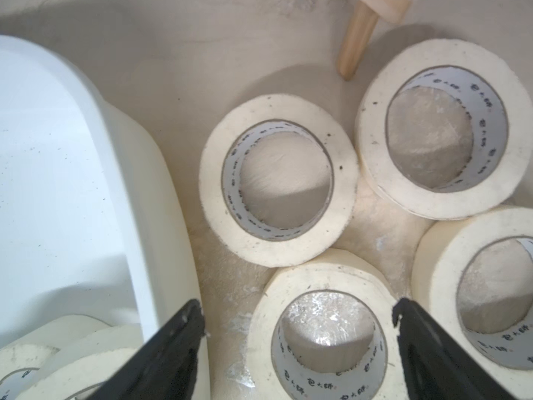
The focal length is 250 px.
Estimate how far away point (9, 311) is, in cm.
23.0
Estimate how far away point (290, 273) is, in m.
0.178
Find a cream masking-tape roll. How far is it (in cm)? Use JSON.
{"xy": [337, 272], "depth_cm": 17.6}
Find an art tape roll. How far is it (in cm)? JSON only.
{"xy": [456, 67], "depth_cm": 17.1}
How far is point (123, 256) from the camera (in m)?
0.222
